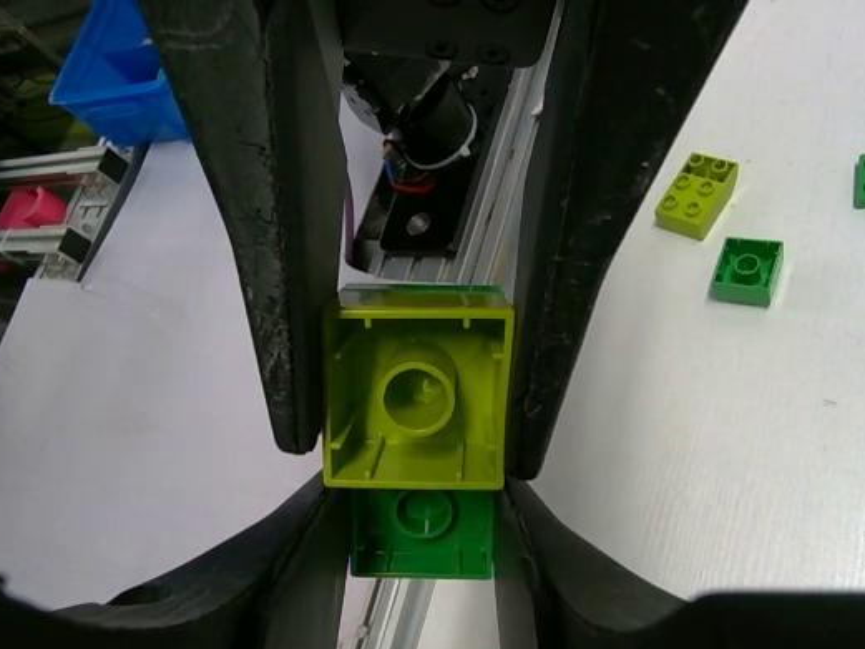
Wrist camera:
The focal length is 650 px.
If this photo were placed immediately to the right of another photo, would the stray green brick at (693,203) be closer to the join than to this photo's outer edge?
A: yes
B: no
B
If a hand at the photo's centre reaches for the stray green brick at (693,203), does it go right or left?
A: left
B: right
B
